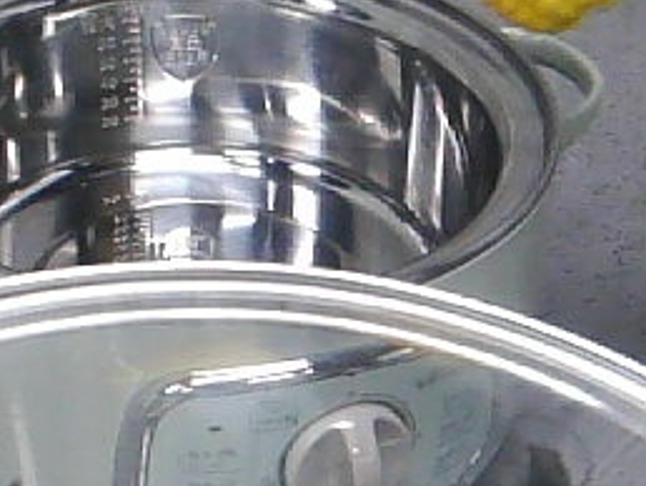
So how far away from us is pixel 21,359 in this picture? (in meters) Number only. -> 0.287
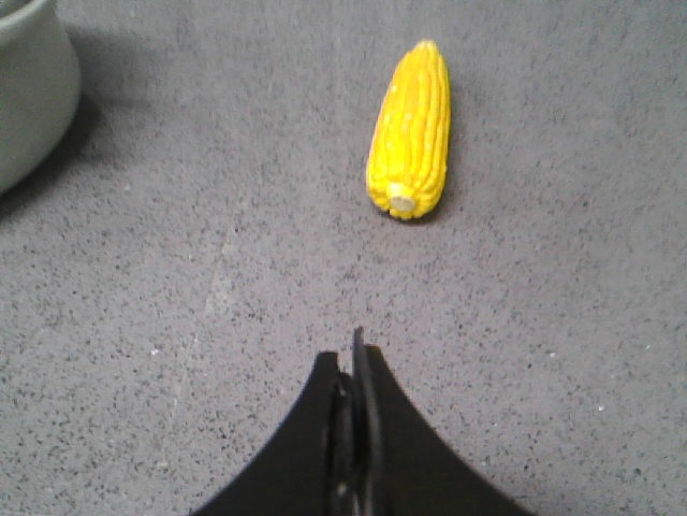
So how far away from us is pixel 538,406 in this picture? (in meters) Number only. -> 0.277
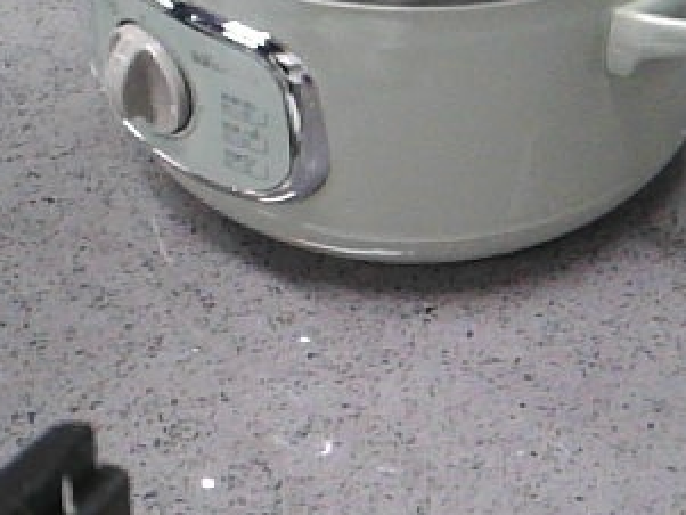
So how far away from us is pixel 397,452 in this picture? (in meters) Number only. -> 0.376
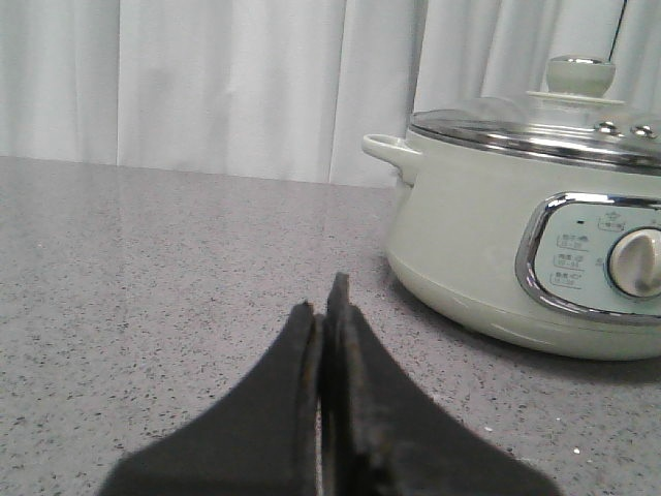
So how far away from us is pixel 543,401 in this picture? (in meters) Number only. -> 0.290
